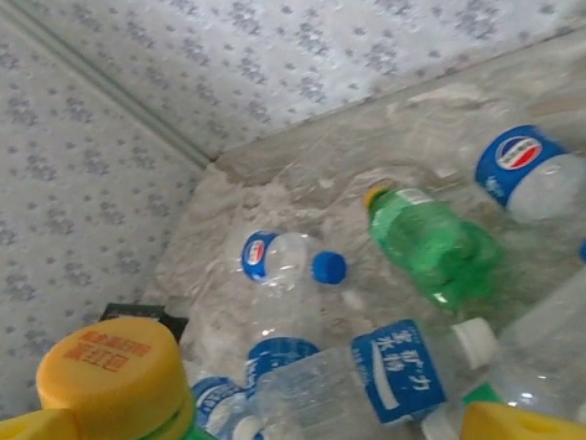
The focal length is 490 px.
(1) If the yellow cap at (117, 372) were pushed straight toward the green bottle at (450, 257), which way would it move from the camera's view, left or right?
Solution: Right
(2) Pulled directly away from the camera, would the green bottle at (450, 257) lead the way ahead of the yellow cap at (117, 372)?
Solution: Yes
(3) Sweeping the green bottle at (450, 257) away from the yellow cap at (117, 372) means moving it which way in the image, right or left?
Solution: Right
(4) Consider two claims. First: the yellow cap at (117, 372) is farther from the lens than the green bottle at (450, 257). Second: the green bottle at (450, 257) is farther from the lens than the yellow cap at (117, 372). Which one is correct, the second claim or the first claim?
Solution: The second claim
